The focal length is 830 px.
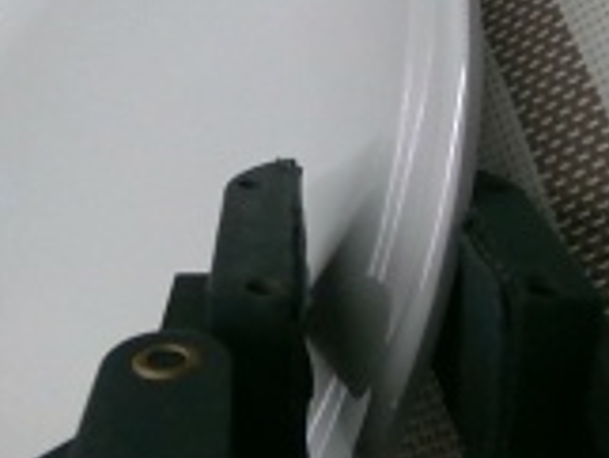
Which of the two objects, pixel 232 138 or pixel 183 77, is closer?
pixel 232 138

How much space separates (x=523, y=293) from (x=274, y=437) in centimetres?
2.4

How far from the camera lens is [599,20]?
0.115 metres

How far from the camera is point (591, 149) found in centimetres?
11.1

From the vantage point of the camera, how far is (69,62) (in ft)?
0.621

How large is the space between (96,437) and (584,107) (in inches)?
3.25

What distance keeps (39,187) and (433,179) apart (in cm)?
12.6

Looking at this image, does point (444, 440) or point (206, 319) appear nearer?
point (206, 319)

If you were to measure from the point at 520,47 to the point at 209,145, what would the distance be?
0.055 metres

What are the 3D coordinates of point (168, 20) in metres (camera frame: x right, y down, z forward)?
(-0.028, -0.043, 0.168)

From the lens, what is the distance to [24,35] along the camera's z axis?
0.675 ft

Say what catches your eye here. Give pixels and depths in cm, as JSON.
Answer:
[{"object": "plate", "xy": [153, 66], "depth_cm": 16.8}]

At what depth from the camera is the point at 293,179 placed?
3.55 inches

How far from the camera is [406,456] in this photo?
0.115m

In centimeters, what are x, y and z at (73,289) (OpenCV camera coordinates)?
(-4.6, 1.2, 16.5)

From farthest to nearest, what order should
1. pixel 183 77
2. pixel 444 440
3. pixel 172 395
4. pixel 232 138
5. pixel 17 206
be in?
pixel 17 206 → pixel 183 77 → pixel 232 138 → pixel 444 440 → pixel 172 395

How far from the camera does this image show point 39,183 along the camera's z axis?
0.185m

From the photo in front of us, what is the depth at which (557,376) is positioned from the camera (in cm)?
6.9
